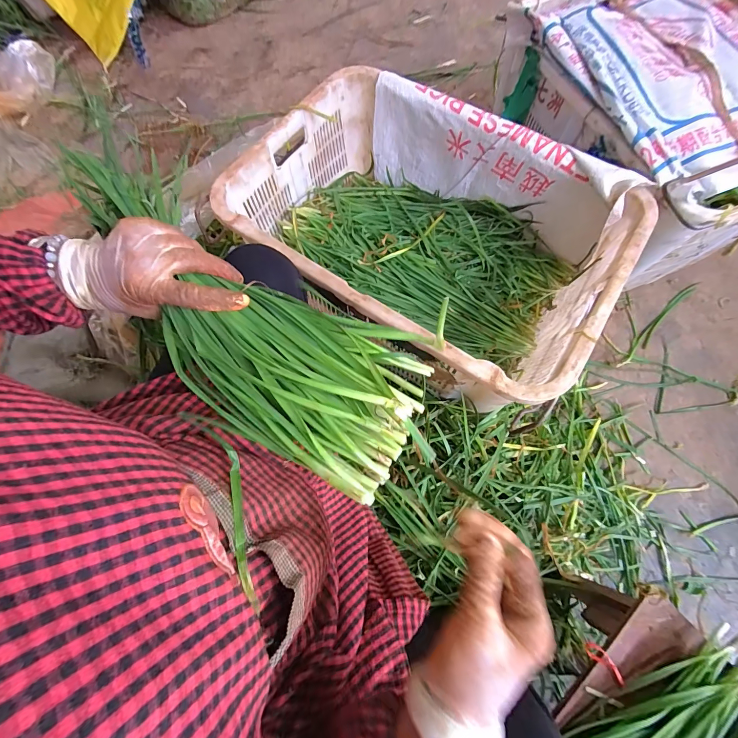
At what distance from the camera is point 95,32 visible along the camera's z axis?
48.79 inches

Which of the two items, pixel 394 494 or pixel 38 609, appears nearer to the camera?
pixel 38 609

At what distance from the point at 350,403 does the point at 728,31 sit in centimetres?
114.6

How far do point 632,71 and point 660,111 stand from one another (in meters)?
0.095

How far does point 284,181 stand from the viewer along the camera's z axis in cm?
72.8

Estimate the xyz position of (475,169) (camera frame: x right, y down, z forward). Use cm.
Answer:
(23.2, -43.7, 74.3)

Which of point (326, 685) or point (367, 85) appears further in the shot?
point (367, 85)

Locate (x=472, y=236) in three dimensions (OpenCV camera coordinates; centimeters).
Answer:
(23.5, -30.1, 77.0)

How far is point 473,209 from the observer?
2.678 feet

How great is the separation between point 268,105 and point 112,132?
1.728 ft

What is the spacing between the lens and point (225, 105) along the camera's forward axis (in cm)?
117.1

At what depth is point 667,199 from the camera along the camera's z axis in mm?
585

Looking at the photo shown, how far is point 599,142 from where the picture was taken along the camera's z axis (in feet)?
2.201

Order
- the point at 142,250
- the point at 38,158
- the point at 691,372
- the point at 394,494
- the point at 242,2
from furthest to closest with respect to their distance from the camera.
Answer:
the point at 242,2 > the point at 38,158 > the point at 691,372 > the point at 394,494 > the point at 142,250

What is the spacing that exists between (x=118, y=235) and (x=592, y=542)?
87.5 cm

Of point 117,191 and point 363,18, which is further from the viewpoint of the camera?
point 363,18

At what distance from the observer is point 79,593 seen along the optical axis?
0.154m

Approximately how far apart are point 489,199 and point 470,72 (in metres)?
0.851

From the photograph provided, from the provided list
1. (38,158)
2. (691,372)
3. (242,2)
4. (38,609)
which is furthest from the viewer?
(242,2)

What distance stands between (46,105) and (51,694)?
1.744 meters

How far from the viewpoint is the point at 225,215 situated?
0.581 meters

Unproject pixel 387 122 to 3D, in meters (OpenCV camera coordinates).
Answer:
(0.042, -0.556, 0.767)

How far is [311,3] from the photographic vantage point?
137.1 cm
